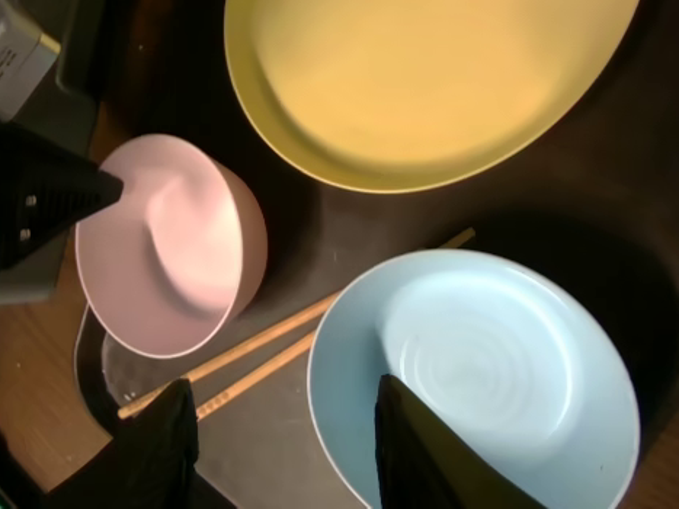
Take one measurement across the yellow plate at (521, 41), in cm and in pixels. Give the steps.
Real span ≈ 16.5 cm
Edge pixels: (234, 89), (586, 89)
Apparent span = 586 - 234 = 352 px
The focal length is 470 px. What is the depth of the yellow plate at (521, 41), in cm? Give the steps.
Depth = focal length * real span / apparent span = 470 * 16.5 / 352 = 22.0 cm
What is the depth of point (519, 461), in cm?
20.8
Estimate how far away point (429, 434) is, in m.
0.069
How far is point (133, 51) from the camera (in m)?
0.316
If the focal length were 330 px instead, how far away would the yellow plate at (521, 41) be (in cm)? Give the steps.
Depth = focal length * real span / apparent span = 330 * 16.5 / 352 = 15.5 cm
